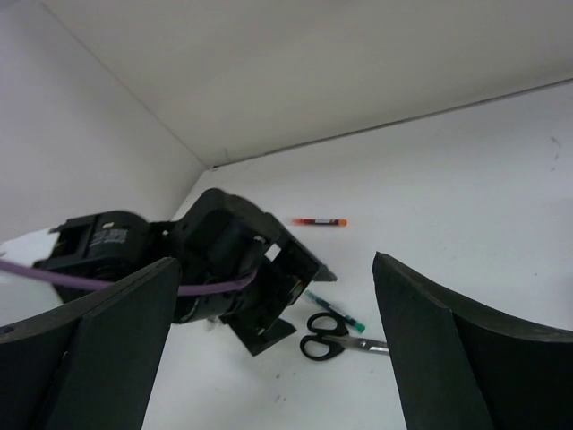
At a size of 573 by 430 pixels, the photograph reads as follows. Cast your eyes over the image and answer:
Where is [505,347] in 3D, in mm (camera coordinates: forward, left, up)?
(59, -37, -22)

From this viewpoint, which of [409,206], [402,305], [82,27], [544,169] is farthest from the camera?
[82,27]

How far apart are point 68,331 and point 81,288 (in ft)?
0.67

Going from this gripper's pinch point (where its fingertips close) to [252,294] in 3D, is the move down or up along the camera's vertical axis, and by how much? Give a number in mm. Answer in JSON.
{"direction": "down", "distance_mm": 59}

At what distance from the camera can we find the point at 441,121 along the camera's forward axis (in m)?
0.61

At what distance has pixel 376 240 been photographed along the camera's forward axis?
20.42 inches

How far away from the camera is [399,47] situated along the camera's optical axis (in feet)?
1.92

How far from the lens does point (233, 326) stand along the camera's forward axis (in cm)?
41.8

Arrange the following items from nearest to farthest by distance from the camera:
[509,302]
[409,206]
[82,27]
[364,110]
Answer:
1. [509,302]
2. [409,206]
3. [364,110]
4. [82,27]

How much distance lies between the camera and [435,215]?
0.49 m

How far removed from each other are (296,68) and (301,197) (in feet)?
0.83

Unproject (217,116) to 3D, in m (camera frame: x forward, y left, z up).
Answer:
(0.892, 0.179, 0.254)

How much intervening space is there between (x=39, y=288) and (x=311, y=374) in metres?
0.32

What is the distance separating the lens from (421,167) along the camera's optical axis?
22.20 inches

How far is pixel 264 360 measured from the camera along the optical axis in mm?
490

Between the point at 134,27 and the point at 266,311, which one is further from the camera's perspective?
the point at 134,27

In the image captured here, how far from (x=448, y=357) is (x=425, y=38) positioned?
602 millimetres

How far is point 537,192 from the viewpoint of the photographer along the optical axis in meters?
0.43

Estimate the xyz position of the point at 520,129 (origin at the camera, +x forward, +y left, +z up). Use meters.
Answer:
(0.503, -0.334, 0.127)

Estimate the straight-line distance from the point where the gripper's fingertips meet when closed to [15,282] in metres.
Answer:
0.21

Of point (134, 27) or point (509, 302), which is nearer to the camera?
point (509, 302)

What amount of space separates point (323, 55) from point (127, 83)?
0.55 m

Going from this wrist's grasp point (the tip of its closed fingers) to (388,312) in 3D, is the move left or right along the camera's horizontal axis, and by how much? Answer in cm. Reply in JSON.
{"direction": "right", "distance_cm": 4.1}

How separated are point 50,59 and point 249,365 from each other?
812 mm

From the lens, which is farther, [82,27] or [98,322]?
[82,27]

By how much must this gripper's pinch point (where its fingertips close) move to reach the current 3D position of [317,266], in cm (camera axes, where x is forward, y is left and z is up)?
(23.0, -3.6, -3.3)

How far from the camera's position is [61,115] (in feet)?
2.65
